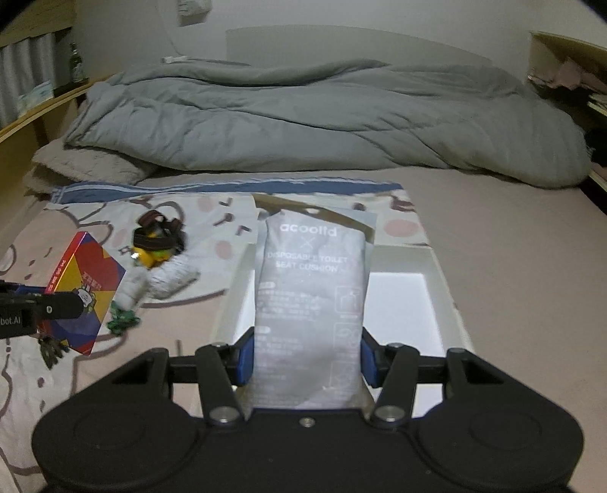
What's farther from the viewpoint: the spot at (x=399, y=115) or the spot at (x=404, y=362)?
spot at (x=399, y=115)
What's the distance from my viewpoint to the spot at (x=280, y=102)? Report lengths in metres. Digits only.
0.685
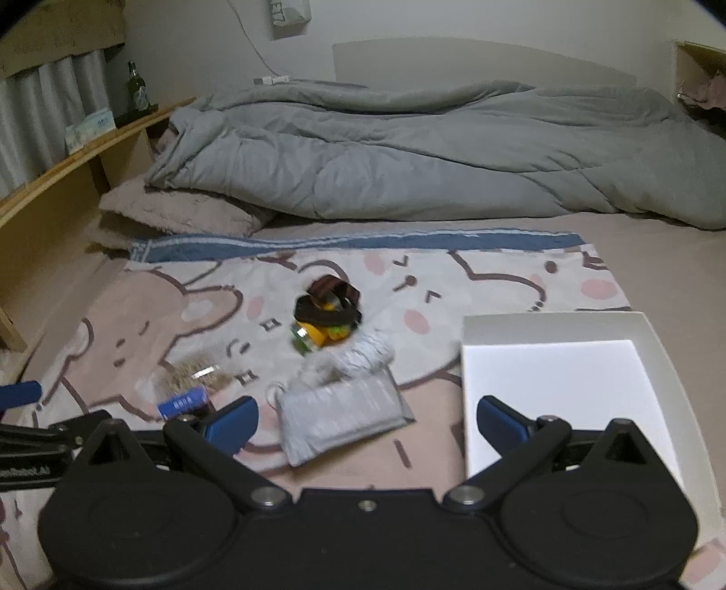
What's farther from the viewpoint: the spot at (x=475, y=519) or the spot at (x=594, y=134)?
spot at (x=594, y=134)
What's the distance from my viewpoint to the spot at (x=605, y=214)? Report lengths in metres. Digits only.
0.664
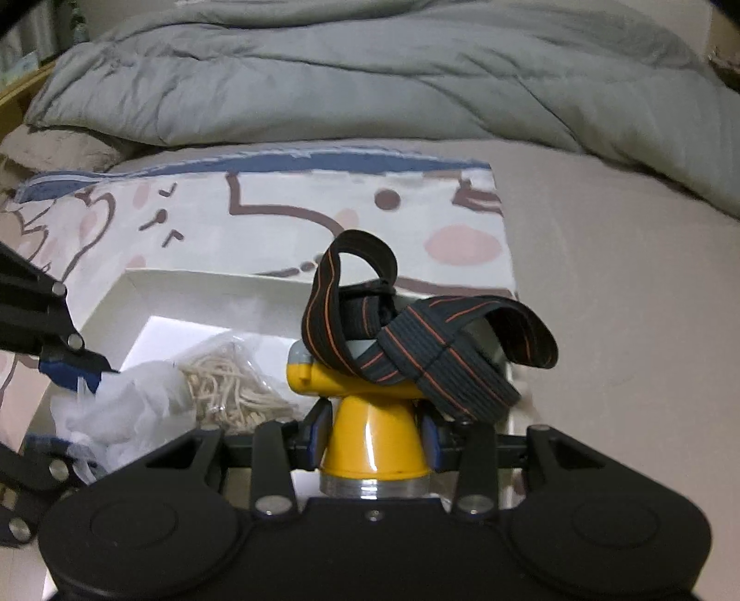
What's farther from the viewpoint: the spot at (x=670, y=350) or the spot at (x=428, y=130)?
spot at (x=428, y=130)
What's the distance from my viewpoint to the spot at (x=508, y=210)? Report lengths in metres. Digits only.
0.339
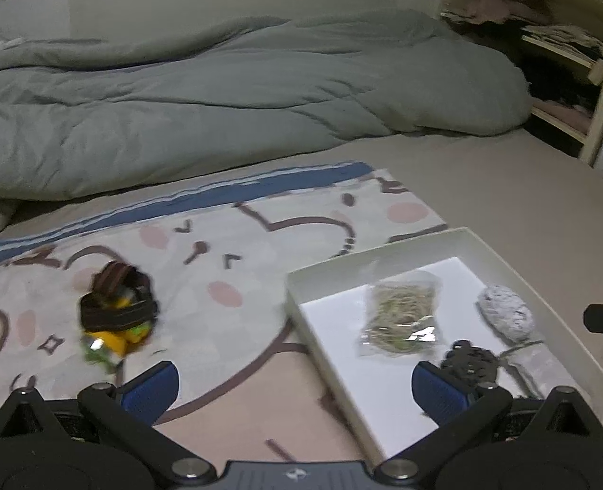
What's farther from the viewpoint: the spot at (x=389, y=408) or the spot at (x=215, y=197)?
spot at (x=215, y=197)
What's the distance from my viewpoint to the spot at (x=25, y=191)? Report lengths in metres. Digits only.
0.469
